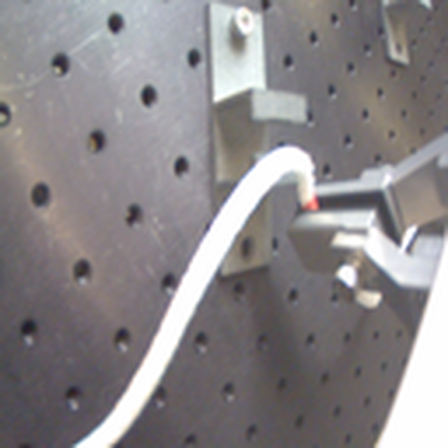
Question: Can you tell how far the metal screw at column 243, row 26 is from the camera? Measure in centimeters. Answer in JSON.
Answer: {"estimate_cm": 14.7}

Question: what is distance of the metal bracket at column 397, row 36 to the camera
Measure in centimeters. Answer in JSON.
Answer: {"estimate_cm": 22.9}

